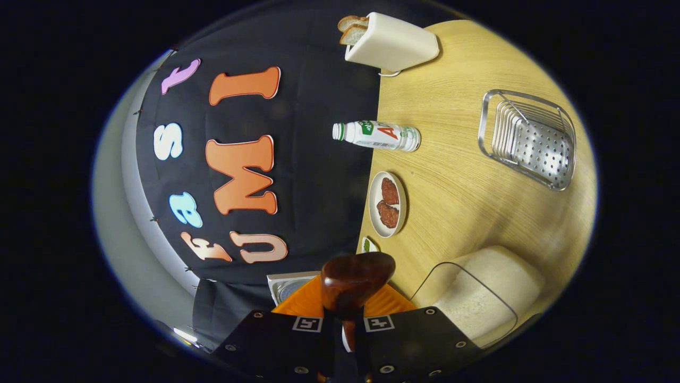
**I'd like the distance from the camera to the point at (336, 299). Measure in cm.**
The point at (336, 299) sits about 7.3cm away.

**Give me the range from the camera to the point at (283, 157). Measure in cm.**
It's roughly 64.5cm from the lens.

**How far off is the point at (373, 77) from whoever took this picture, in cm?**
It's about 54.1cm away.

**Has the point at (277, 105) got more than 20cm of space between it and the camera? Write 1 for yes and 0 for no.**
1

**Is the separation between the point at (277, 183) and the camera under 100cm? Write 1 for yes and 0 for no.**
1

